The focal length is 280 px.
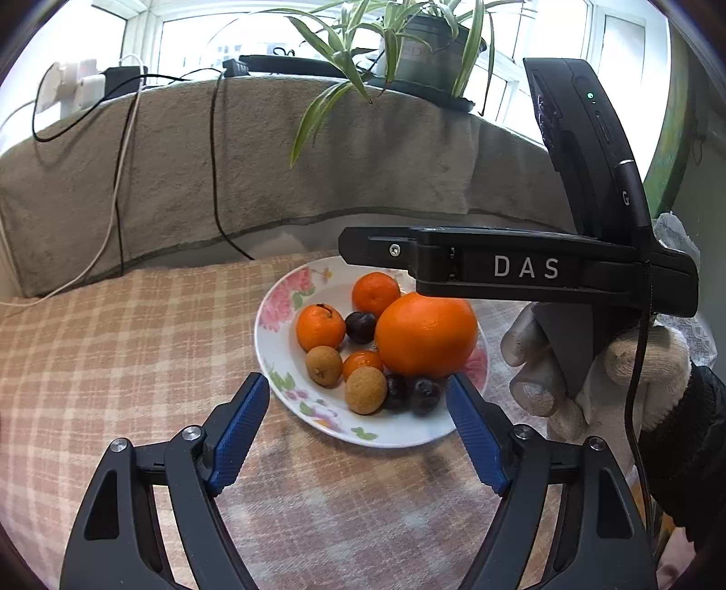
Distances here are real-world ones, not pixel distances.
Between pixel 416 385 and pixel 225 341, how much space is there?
15.2 cm

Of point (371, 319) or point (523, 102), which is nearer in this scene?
point (371, 319)

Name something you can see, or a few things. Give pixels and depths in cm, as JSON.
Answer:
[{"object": "white flowered plate", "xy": [277, 359], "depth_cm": 17.6}]

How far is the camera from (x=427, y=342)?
0.17 metres

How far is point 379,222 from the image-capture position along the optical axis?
35.1 centimetres

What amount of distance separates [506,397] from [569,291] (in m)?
0.18

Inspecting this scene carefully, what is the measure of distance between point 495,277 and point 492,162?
0.37m

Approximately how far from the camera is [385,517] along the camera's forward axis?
0.13m

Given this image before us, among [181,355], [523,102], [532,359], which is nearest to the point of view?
[532,359]

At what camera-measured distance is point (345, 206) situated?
322mm

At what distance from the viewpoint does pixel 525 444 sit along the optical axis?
0.212ft

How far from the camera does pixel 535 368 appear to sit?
0.12 m

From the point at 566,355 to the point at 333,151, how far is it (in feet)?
0.90

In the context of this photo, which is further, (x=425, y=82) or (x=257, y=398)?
(x=425, y=82)

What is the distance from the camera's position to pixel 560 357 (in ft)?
0.35

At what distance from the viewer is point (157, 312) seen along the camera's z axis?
0.695 ft

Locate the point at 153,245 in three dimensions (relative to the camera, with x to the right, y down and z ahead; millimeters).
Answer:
(-228, -63, 247)

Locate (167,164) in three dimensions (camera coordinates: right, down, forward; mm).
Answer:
(-185, -134, 201)
